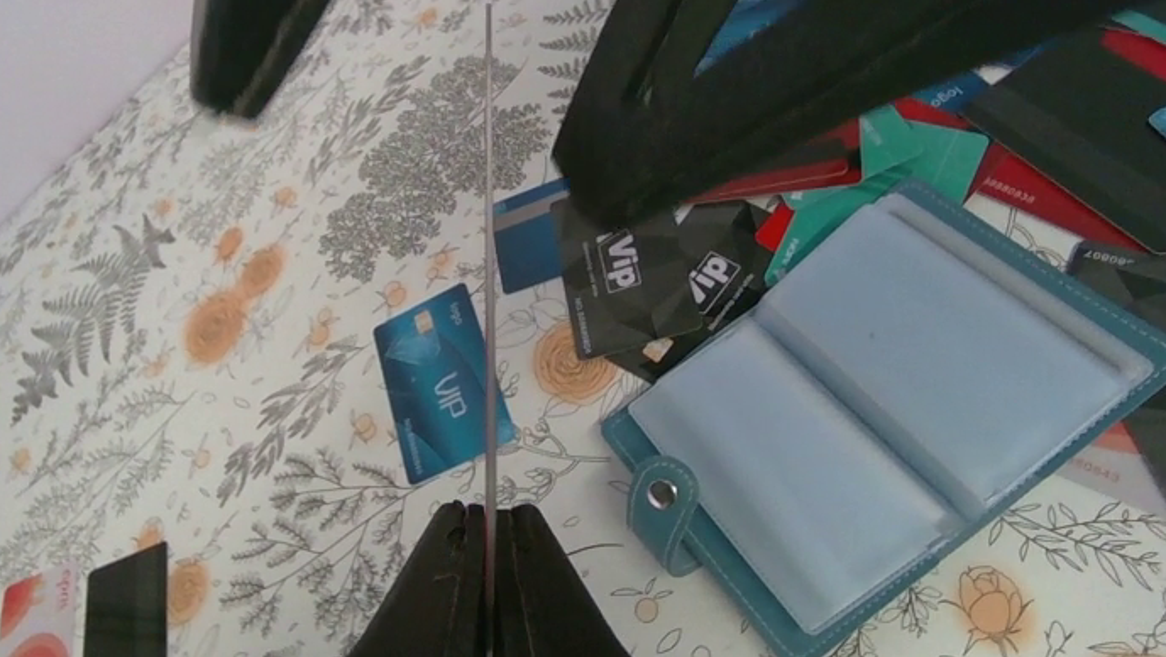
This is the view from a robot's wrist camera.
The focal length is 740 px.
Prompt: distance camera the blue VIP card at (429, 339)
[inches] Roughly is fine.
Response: Roughly 14 in.

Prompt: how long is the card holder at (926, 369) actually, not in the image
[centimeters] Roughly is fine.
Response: Roughly 17 cm.

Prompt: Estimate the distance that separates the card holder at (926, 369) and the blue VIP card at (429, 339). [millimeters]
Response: Roughly 206 mm.

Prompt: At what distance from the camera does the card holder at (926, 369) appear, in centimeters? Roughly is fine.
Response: Roughly 24 cm.

